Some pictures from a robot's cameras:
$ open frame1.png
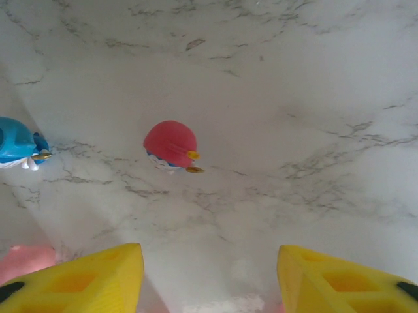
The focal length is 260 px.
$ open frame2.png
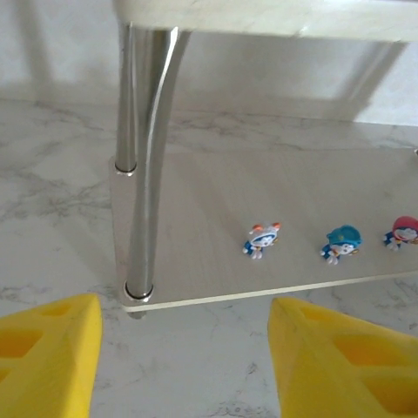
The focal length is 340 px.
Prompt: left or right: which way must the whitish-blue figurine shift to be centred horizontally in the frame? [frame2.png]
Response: left

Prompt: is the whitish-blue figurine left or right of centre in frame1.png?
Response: left

